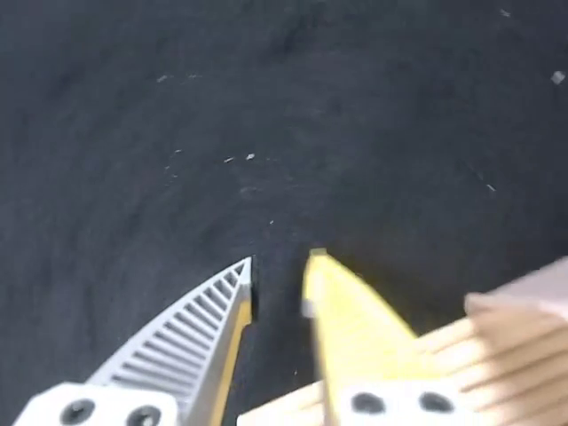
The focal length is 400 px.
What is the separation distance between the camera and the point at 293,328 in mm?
141

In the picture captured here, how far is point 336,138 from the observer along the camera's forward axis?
0.15 metres

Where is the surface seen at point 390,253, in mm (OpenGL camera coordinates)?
(40, -16, -141)

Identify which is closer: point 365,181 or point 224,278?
point 224,278

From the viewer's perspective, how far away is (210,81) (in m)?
0.16

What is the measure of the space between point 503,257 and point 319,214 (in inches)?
2.46

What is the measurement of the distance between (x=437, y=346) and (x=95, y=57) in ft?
0.57

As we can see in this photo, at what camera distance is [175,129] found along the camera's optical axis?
160 mm

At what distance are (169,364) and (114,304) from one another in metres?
0.07

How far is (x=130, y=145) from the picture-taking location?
162 mm

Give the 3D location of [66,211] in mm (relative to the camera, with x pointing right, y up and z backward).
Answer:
(-83, -1, -161)

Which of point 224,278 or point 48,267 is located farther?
point 48,267

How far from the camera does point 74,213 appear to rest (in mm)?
160

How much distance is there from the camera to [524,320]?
5.03 inches

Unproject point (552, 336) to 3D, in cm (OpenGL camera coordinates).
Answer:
(8.8, -4.1, -12.7)

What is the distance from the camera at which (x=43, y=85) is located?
6.75 inches

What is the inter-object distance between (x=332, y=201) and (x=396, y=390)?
7.9 centimetres

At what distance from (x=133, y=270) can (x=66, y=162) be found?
0.05 meters

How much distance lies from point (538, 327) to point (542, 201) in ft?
0.14

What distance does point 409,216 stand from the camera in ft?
0.47

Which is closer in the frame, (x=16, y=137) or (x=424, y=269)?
(x=424, y=269)
